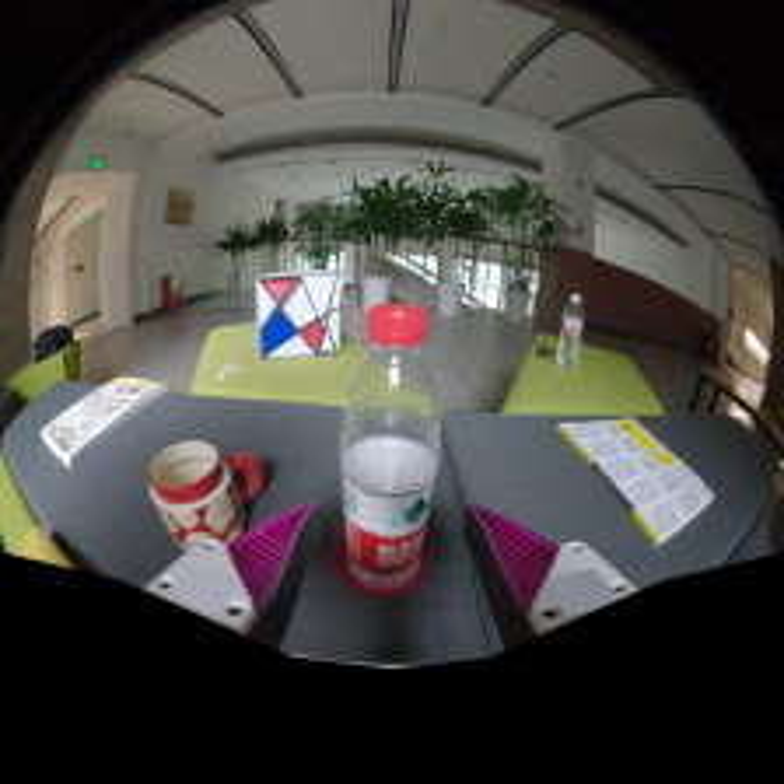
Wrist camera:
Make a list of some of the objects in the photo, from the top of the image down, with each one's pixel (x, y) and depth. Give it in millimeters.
1. framed picture: [180, 204]; 3466 mm
2. green potted plant: [526, 218]; 3069 mm
3. green potted plant: [379, 218]; 2964 mm
4. green potted plant: [446, 218]; 3108 mm
5. green potted plant: [316, 229]; 5156 mm
6. green potted plant: [267, 236]; 4983 mm
7. green potted plant: [236, 239]; 4912 mm
8. red fire extinguisher box: [169, 285]; 3717 mm
9. clear plastic water bottle: [572, 323]; 795 mm
10. lime green stool: [229, 365]; 702 mm
11. lime green stool: [603, 383]; 771 mm
12. clear plastic water bottle: [390, 432]; 164 mm
13. red and white mug: [201, 495]; 214 mm
14. red round coaster: [355, 582]; 235 mm

